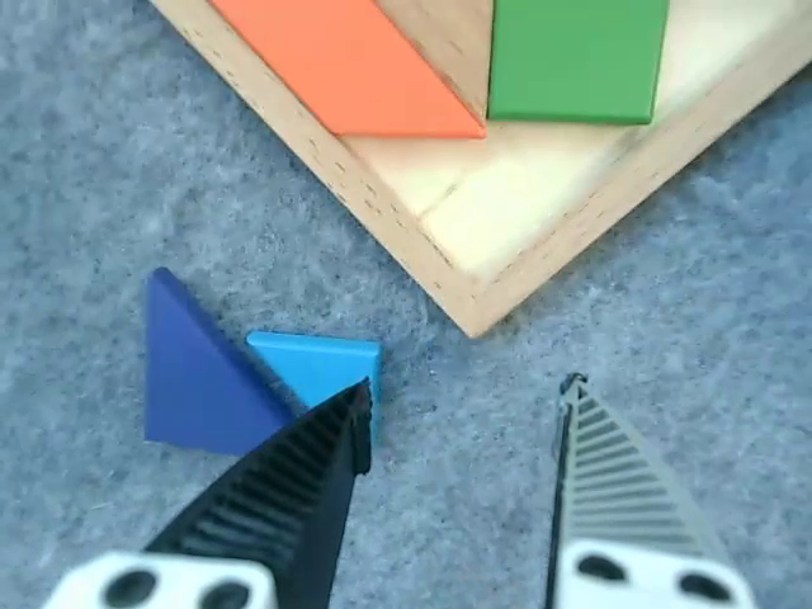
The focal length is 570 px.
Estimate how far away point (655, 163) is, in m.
0.127
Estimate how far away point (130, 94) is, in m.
0.138
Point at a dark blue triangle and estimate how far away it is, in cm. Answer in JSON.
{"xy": [192, 382], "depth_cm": 14.8}
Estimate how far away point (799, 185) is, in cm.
13.3
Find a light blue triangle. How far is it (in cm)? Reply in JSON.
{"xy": [319, 362], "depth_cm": 14.5}
